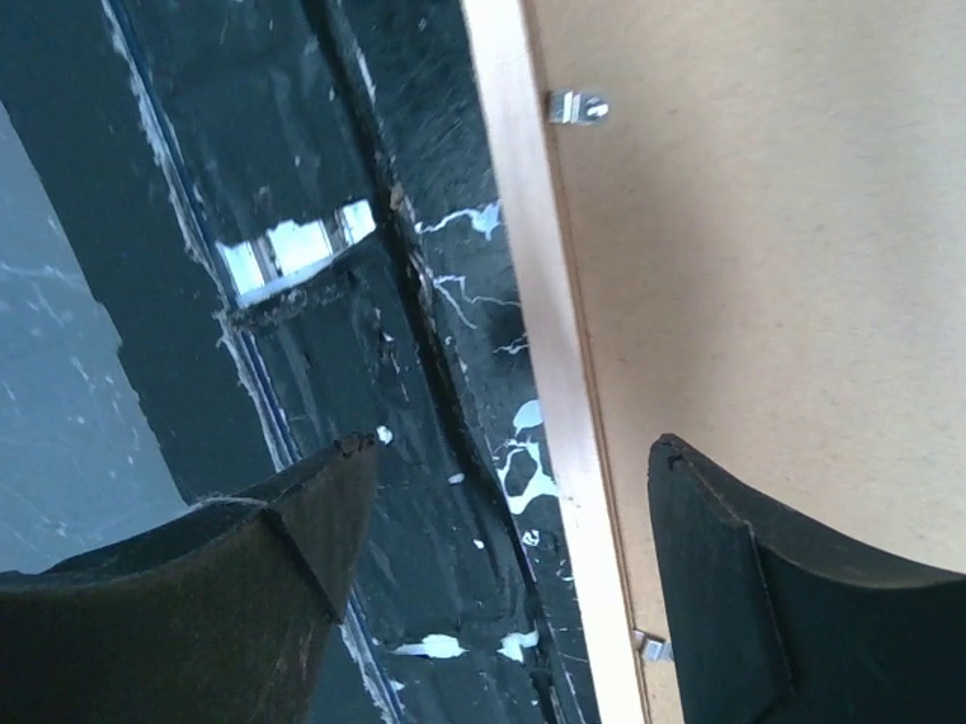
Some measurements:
**What's the distance between the gripper's fingertips and the wooden strip at pixel x=509, y=86? No need to be exact.**
Close to 4 inches.

**How far away from the fingertips is the metal clip at pixel x=577, y=109? No need to be exact.**
Close to 4 inches.

